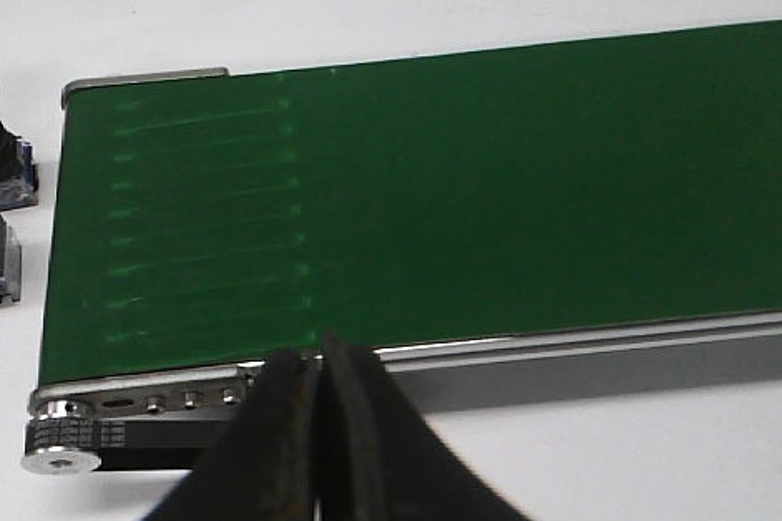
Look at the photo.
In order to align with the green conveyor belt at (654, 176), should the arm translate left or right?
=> right
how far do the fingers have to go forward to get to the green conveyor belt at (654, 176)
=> 235 mm
